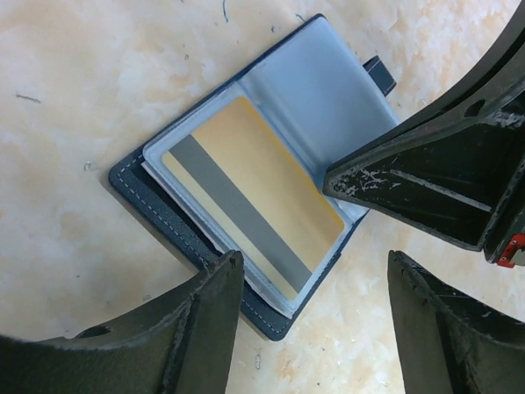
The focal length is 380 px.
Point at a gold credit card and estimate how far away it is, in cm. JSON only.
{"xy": [232, 162], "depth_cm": 16.9}
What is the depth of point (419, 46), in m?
0.289
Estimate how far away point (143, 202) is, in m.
0.149
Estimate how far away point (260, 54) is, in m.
0.201
